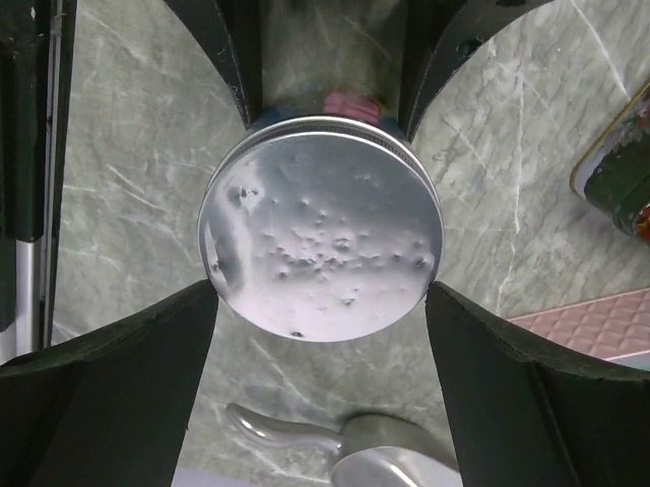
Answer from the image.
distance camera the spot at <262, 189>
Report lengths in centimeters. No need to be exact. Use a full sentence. The spot at <262, 189> lies at roughly 12 centimeters from the camera.
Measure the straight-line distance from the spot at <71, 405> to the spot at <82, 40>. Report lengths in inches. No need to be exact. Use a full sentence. The vector from the spot at <71, 405> to the spot at <82, 40> has a length of 8 inches.
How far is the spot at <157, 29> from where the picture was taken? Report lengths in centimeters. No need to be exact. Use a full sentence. The camera is separated from the spot at <157, 29> by 19 centimeters.
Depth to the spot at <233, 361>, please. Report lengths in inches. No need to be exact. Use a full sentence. Seen from the camera, the spot at <233, 361> lies at a depth of 12 inches.
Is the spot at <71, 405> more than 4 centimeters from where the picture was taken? yes
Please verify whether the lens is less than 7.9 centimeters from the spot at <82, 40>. no
